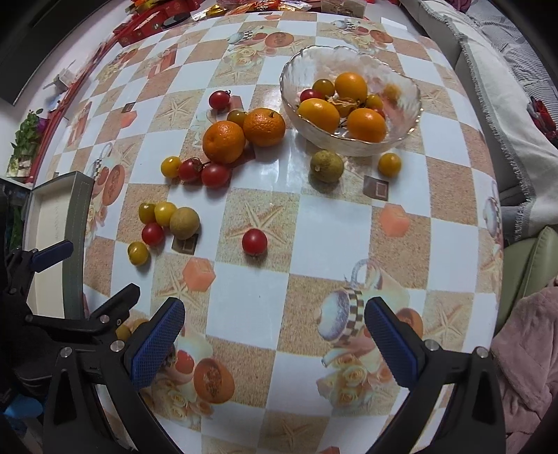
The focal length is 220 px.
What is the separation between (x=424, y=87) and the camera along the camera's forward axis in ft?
0.567

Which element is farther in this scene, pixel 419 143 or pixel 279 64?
pixel 279 64

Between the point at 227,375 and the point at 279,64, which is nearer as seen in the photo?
the point at 227,375

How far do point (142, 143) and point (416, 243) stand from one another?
0.311 m

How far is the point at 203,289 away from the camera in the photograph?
6.84 inches

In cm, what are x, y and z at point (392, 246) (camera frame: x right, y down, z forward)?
(10.0, 0.6, 16.2)

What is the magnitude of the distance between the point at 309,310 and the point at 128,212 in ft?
0.678

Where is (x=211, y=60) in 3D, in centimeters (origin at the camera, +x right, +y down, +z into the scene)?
(-8.7, -25.0, 21.4)

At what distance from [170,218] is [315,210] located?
4.87 inches

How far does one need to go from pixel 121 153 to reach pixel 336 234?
0.268m

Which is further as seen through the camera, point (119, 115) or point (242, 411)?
point (119, 115)

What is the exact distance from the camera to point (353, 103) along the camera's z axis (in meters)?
0.155

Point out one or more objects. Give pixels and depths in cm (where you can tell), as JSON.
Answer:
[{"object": "lone red tomato", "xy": [255, 242], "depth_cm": 15.9}, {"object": "blanket", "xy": [506, 105]}, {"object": "glass bowl", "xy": [391, 121]}]

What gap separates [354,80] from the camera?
0.152 m

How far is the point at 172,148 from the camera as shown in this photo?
19.7 cm

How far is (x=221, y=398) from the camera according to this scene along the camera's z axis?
0.518 ft

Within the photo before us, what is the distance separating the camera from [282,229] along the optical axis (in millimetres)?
174

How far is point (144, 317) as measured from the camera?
0.176 m
